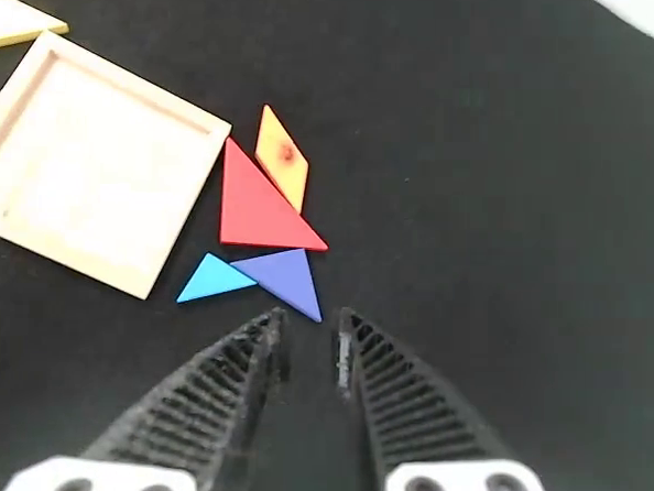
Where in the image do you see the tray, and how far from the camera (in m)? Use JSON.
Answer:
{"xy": [93, 171], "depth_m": 0.286}

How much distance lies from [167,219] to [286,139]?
0.090 meters

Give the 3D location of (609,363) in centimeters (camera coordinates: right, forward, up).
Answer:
(21.3, 38.1, -8.9)

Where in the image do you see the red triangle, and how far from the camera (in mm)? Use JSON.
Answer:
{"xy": [254, 204], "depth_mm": 310}

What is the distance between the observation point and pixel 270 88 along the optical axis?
1.069 ft

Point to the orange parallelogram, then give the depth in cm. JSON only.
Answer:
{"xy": [282, 155], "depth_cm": 31.9}

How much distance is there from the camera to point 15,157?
275mm

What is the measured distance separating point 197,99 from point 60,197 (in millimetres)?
99

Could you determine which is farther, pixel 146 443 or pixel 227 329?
pixel 227 329

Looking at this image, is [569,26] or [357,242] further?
[569,26]

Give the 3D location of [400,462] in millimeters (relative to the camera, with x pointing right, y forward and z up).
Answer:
(12, 82, -35)

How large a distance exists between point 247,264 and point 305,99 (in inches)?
4.66

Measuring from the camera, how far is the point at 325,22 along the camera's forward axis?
0.345 metres

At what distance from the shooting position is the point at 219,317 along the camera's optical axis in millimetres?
297

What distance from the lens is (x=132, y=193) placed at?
29.0 cm

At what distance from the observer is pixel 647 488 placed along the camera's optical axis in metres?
0.379

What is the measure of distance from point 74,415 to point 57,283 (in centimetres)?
7.1

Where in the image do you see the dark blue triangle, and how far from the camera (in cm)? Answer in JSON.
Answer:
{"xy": [283, 276], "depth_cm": 30.9}

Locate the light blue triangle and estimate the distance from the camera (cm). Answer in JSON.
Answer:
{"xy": [214, 279], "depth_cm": 29.5}

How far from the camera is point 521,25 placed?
15.69 inches

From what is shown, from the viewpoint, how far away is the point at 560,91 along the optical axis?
1.317 ft

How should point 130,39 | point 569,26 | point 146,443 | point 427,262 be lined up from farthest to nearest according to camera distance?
point 569,26
point 427,262
point 130,39
point 146,443
